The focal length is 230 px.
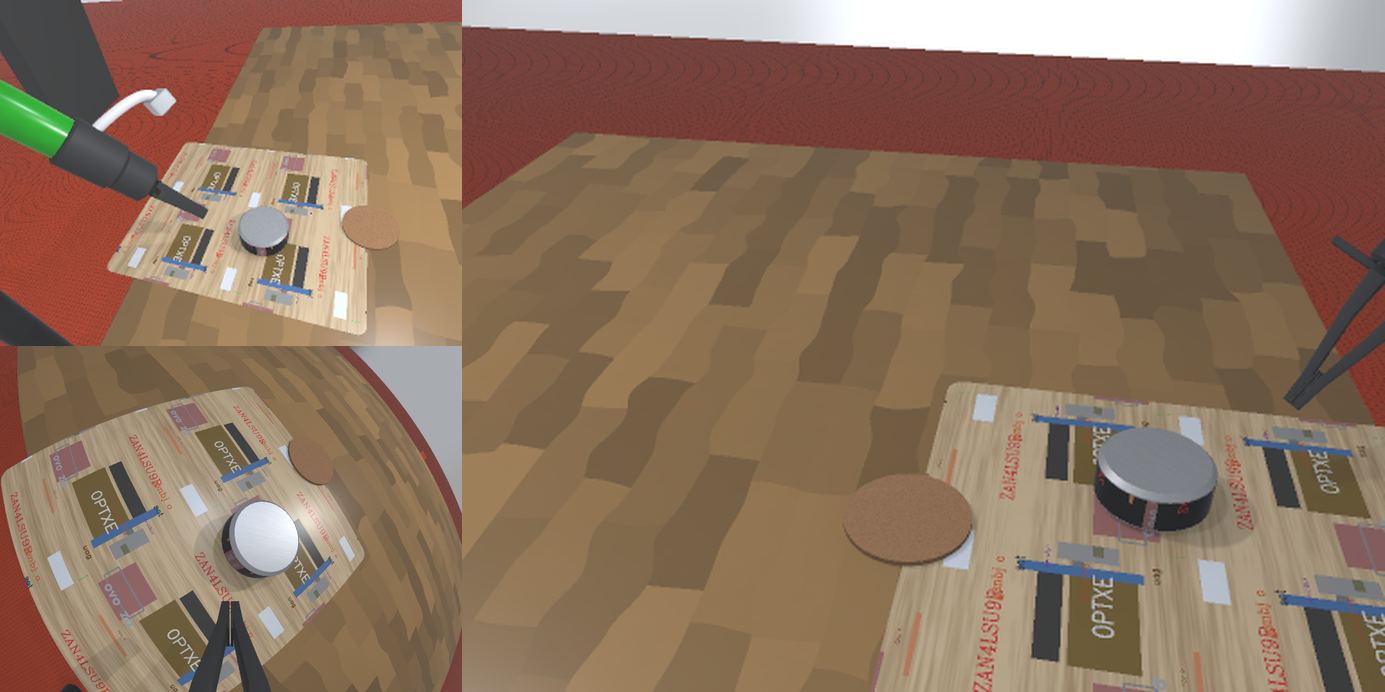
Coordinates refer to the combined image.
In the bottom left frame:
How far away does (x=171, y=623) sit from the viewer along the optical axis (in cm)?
20.9

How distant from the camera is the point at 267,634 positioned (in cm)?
23.8

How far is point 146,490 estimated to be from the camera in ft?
0.800

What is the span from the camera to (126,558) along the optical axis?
0.703 ft

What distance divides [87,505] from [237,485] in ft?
0.595

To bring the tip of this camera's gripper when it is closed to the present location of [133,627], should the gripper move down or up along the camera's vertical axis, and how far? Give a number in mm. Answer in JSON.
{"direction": "down", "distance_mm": 39}

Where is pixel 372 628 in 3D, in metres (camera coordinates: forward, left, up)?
(0.293, -0.230, -0.178)

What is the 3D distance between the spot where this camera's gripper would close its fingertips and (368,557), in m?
0.288

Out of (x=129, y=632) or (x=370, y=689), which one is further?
(x=370, y=689)

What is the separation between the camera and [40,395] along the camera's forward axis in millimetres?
226

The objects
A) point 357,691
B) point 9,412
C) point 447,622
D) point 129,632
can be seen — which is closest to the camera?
point 129,632

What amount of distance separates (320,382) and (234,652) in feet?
1.971

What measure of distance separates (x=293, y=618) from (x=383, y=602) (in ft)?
0.661

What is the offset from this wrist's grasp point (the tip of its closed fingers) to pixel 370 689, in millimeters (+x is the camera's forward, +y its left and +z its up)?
(97, -236, -220)

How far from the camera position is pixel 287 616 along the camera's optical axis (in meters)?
0.253

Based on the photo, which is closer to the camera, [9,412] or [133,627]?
[133,627]

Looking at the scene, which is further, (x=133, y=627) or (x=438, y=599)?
(x=438, y=599)

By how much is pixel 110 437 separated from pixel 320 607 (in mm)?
349

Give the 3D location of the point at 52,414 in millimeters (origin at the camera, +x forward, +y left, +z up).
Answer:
(227, 249, 147)

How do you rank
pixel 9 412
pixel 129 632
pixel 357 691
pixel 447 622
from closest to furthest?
pixel 129 632
pixel 357 691
pixel 447 622
pixel 9 412

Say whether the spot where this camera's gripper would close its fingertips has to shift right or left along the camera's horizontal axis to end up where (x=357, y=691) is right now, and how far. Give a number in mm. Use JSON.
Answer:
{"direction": "right", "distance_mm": 201}

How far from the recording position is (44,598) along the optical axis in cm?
16.9

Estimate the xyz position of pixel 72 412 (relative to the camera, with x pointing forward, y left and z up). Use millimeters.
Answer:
(238, 219, 147)

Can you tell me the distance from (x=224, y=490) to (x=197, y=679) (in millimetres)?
220

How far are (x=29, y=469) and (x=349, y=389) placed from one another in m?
0.752

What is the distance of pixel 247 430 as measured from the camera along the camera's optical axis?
0.324 meters

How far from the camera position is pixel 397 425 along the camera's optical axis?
601 millimetres
